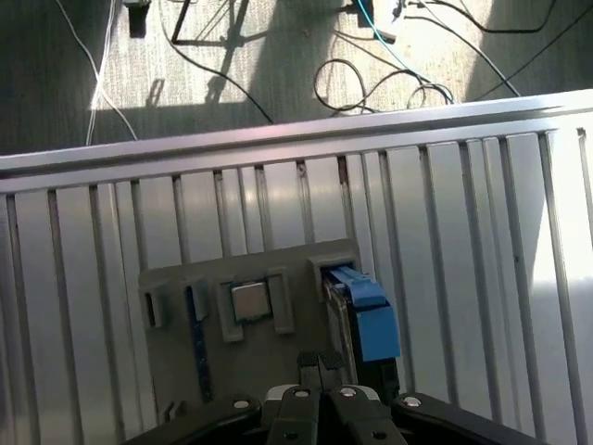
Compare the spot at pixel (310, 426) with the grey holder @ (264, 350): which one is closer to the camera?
the spot at pixel (310, 426)

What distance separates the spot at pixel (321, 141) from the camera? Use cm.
approx. 35.6 centimeters

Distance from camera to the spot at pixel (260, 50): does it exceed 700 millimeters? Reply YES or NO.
YES

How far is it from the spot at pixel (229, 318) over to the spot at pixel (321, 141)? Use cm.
approx. 18.8 centimeters

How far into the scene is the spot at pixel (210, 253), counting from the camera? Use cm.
approx. 35.1 centimeters

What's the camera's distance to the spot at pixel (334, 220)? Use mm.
approx. 354 millimeters

